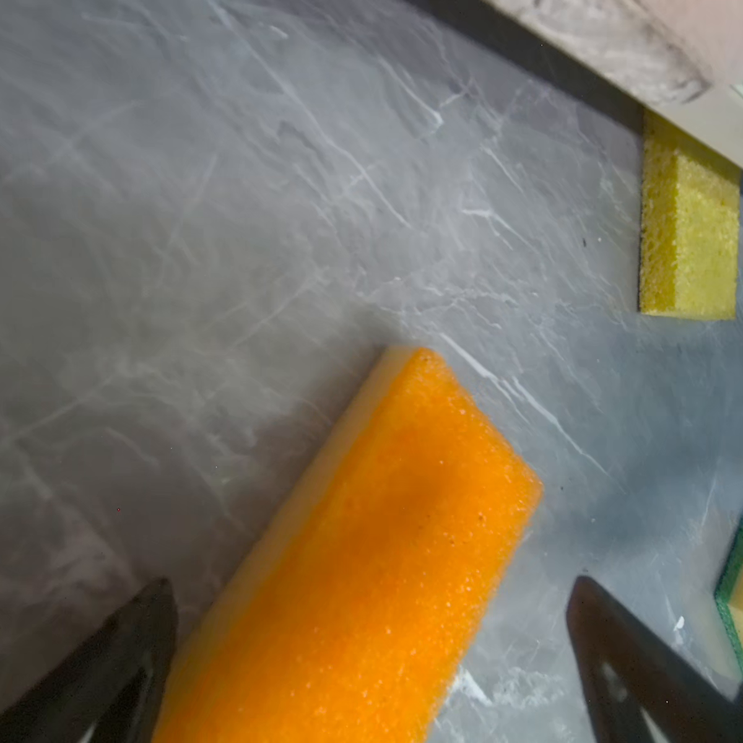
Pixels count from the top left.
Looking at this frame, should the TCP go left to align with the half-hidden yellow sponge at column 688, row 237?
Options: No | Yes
No
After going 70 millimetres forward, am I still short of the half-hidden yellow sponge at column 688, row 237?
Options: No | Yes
Yes
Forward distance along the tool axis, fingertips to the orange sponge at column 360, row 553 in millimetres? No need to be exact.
11 millimetres
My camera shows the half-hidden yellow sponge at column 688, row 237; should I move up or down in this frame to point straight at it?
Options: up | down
up
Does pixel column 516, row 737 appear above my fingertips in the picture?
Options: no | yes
no
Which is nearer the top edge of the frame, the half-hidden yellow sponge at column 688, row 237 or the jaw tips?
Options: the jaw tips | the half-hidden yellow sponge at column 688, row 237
the half-hidden yellow sponge at column 688, row 237
